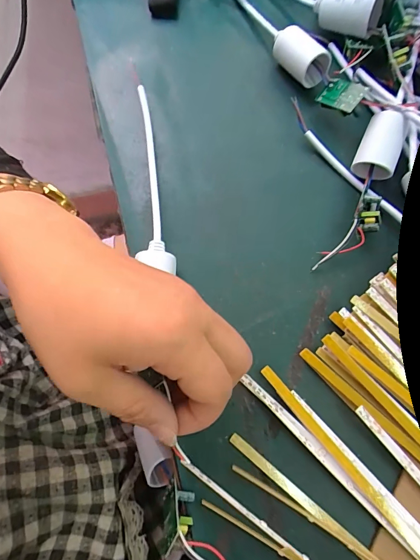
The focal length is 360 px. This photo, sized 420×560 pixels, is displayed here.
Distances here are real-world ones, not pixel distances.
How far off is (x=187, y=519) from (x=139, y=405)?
0.296 feet

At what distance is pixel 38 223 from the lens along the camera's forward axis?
174 millimetres

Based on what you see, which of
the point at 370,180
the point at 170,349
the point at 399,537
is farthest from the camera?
the point at 370,180

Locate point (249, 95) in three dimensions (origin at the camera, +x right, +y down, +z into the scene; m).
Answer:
(0.033, -0.155, 0.299)

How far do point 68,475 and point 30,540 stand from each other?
4.3 centimetres

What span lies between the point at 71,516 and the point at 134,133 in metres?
0.291

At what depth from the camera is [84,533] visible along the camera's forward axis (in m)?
0.257

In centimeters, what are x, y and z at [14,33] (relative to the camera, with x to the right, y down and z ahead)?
(-33.3, -42.0, 60.7)

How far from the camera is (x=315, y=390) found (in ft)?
0.761

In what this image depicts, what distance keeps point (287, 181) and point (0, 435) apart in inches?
11.03

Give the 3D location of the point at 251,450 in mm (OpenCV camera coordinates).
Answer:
(26, 105, 220)

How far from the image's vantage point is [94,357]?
148mm

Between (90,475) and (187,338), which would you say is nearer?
(187,338)

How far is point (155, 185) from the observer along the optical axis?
0.900ft

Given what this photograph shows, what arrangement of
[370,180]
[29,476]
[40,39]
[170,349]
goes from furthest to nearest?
1. [40,39]
2. [370,180]
3. [29,476]
4. [170,349]

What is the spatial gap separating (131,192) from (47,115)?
68.0cm

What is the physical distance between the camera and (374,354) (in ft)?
0.730

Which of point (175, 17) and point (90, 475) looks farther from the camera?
point (175, 17)

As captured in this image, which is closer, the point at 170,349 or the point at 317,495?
the point at 170,349

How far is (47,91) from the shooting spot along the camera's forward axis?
75.7 cm

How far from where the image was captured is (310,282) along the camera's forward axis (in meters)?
0.252

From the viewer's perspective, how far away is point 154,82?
30.2 cm

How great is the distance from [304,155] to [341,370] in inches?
6.67
